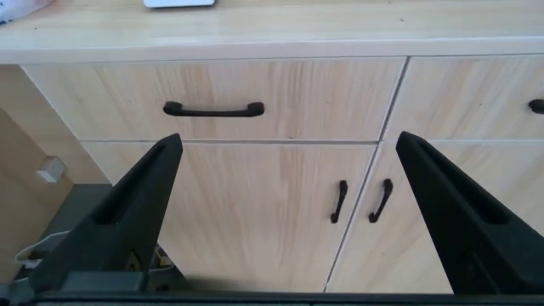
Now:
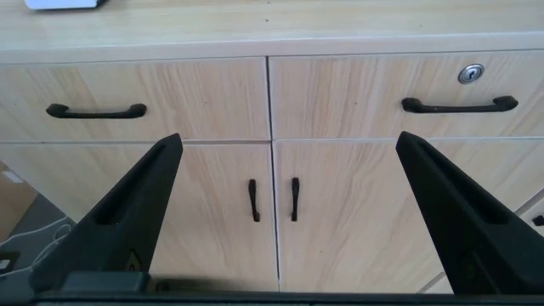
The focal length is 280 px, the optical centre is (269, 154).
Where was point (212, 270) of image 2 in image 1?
[264, 271]
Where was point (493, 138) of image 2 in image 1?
out of view
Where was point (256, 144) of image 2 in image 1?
[363, 144]
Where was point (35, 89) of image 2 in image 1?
[156, 86]
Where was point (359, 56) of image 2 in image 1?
[504, 56]
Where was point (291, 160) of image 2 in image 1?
[391, 161]
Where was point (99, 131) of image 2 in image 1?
[201, 129]
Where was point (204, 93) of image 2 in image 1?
[330, 92]
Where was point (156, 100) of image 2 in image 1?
[277, 99]
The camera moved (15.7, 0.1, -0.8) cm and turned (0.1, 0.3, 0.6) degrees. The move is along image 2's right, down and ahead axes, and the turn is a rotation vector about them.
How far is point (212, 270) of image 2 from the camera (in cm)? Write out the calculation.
In image 1: (264, 271)
Lens distortion: small
With the camera's turn undone = (264, 271) rotated by (-0.1, -0.3, -0.6) degrees = (264, 272)
Shift in x = 264 - 212 = 52 px
Pixels from centre = 264 - 269 = -5 px
Depth = (focal length · move right - pixels from centre · move ahead) / shift = (280 · 15.7 - (-5) · (-0.8)) / 52 = (4396 - 4) / 52 = 4392 / 52 = 84.5 cm
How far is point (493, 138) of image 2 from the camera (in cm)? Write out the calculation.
In image 1: out of view, so can't triangulate
Estimated depth ≈ 43.4 cm
